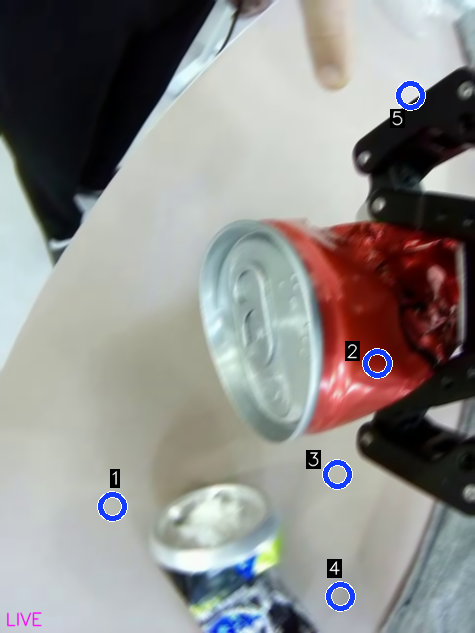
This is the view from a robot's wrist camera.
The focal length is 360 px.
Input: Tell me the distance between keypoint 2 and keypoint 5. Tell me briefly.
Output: Looks like 30.8 cm.
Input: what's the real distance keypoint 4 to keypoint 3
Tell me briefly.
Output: Roughly 8.8 cm in a straight line.
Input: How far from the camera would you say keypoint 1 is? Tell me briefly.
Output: I'd estimate 12.6 cm.
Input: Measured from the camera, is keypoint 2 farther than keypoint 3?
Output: no
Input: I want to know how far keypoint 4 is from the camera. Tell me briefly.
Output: Close to 16.3 cm.
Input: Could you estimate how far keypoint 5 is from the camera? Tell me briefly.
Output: The depth is 26.9 cm.
